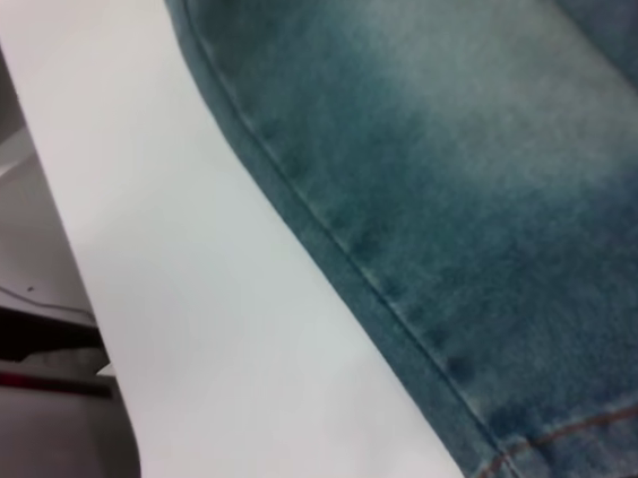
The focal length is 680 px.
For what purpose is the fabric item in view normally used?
It appears to be a denim garment, which is normally worn as clothing.
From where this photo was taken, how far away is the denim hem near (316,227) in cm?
28.3 centimetres.
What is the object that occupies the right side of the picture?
It is a piece of faded blue denim, apparently part of a garment.
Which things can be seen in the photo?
The photo shows a piece of blue denim with stitched seams, a white surface beneath it, and blurred dark and grey items in the background.
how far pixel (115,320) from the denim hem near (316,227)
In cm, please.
11.4 centimetres.
